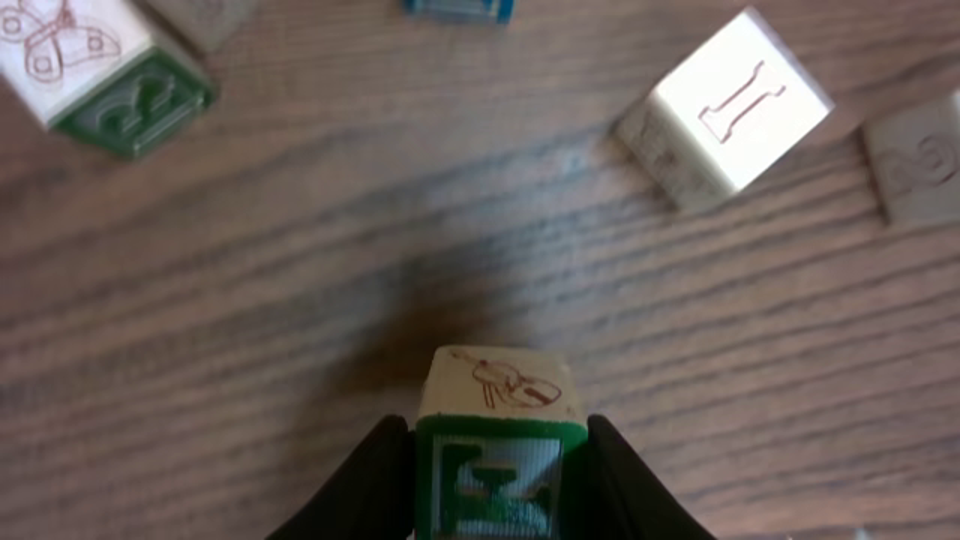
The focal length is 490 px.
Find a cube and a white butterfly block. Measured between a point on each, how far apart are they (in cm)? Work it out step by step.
Cube: at (738, 104), depth ≈ 10.7 cm
White butterfly block: at (911, 137), depth ≈ 12.4 cm
Offset across the image ≈ 5.4 cm
Depth offset = 12.4 - 10.7 = 1.7 cm
Straight-line distance = √(offset across the image² + depth offset²) = √(5.4² + 1.7²) = 5.7 cm
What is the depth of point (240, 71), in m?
0.134
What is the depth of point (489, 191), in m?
0.135
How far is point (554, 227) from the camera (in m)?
0.136
